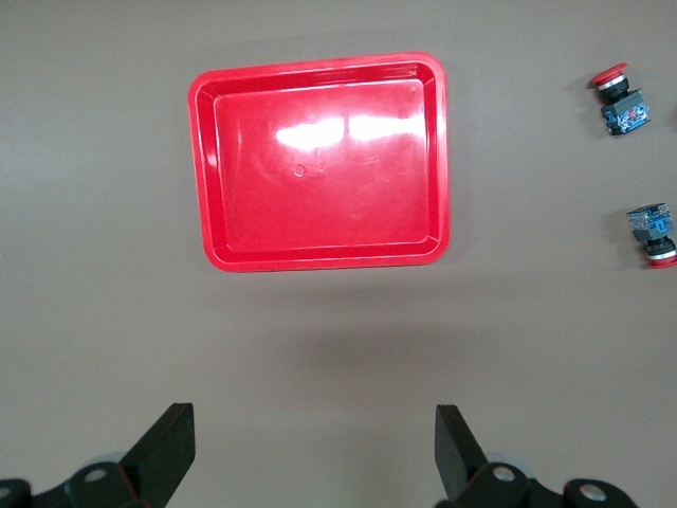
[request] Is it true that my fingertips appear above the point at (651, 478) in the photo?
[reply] Yes.
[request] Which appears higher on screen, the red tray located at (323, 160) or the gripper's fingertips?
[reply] The red tray located at (323, 160).
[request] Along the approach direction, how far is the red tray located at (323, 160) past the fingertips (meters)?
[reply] About 0.41 m.
